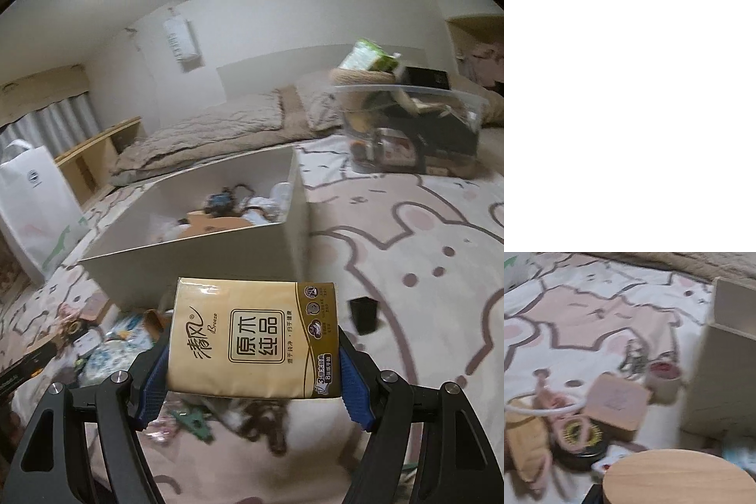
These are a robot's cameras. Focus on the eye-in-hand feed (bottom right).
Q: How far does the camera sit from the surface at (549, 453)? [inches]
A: 7.9 in
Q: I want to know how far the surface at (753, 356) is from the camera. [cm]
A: 19.7 cm
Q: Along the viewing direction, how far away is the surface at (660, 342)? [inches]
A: 16.5 in
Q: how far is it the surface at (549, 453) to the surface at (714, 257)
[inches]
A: 34.2 in
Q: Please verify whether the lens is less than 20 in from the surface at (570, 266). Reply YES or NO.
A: NO
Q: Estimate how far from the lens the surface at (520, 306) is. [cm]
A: 45.4 cm
